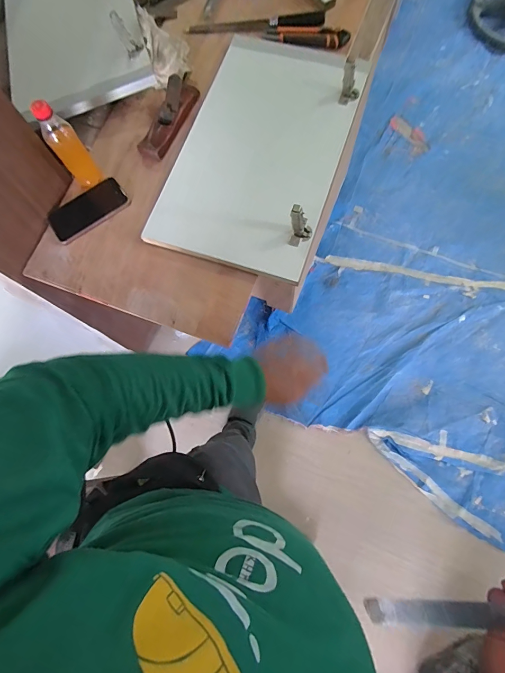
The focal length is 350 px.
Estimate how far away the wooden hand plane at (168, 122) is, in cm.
76.3
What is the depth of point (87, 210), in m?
0.733
